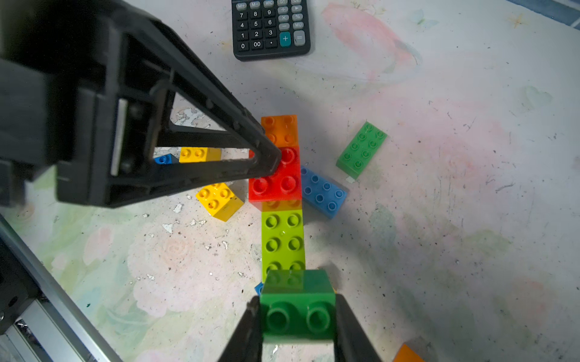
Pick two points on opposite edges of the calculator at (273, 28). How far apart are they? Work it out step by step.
Physical size ≈ 12.2 cm
Endpoints: (232, 30), (308, 27)
Size in the image = √((308 - 232)² + (30 - 27)²) = 76 px
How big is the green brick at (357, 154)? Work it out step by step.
Physical size ≈ 6.8 cm
Endpoints: (345, 172), (377, 128)
Size in the image = √((377 - 345)² + (172 - 128)²) = 54 px
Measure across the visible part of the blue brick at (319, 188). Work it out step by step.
Physical size ≈ 3.2 cm
Endpoints: (310, 204), (325, 179)
Size in the image = √((325 - 310)² + (204 - 179)²) = 29 px
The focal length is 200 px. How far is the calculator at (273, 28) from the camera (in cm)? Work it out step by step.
Distance = focal length × physical size / size in the image = 200 × 12.2 / 76 = 32.1 cm
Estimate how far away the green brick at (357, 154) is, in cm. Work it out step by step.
Distance = focal length × physical size / size in the image = 200 × 6.8 / 54 = 25.2 cm
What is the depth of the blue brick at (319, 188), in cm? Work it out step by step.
Distance = focal length × physical size / size in the image = 200 × 3.2 / 29 = 22.1 cm
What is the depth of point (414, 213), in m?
0.251
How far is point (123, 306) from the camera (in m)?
0.234
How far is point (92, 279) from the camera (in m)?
0.244
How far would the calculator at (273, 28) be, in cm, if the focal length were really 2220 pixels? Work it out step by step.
Distance = focal length × physical size / size in the image = 2220 × 12.2 / 76 = 356.4 cm
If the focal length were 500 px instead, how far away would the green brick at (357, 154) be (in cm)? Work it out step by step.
Distance = focal length × physical size / size in the image = 500 × 6.8 / 54 = 63.0 cm
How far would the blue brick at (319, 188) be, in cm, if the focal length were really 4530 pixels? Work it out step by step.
Distance = focal length × physical size / size in the image = 4530 × 3.2 / 29 = 499.9 cm
